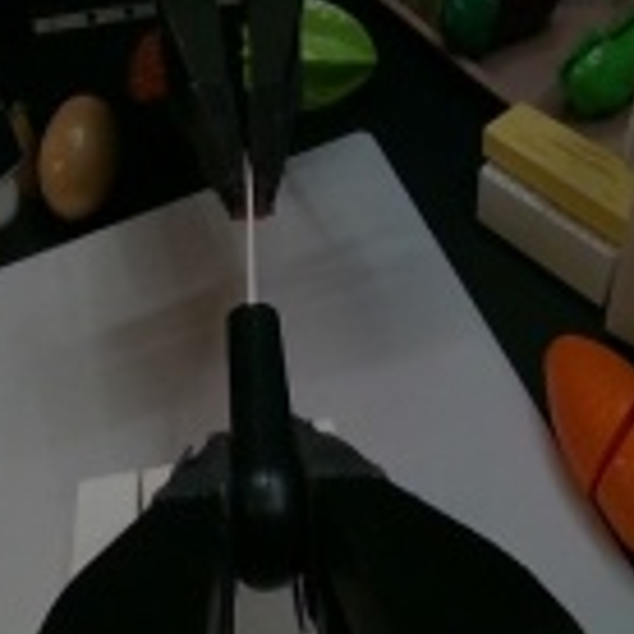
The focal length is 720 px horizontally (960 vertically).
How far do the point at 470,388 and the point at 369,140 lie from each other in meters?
0.139

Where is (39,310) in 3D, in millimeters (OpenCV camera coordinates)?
(-137, -3, 344)

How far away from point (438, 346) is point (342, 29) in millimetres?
161

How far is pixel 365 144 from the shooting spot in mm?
387

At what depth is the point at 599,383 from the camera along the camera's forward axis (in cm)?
25.3

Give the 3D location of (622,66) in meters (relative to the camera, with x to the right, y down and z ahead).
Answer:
(0.140, -0.087, 0.359)

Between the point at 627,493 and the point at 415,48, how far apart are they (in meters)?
0.260

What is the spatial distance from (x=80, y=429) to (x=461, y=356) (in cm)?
16.0

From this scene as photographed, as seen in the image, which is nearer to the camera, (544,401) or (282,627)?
(282,627)

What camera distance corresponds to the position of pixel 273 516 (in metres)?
0.116

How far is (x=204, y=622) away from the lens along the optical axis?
0.080 m

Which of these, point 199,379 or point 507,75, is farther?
point 507,75

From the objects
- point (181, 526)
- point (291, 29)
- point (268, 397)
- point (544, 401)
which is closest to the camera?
point (181, 526)

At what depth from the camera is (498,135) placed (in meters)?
0.327

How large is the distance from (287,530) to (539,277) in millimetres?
230

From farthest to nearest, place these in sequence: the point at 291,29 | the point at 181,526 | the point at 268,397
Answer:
the point at 291,29, the point at 268,397, the point at 181,526

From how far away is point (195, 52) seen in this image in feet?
0.690

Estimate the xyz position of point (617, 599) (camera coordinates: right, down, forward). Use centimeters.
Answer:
(9.4, 6.7, 23.5)

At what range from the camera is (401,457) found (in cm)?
27.3

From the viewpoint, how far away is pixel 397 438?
0.912 feet

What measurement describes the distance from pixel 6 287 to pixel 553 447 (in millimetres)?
263

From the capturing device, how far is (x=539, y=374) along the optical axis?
289 millimetres
